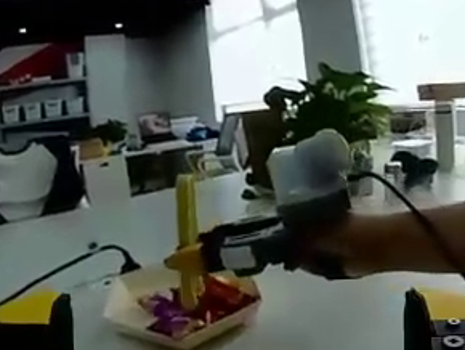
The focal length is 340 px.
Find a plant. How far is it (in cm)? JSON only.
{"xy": [339, 103], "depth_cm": 87.3}
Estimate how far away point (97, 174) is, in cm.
264.5
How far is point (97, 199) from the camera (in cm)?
263.4
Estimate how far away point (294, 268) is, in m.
0.28
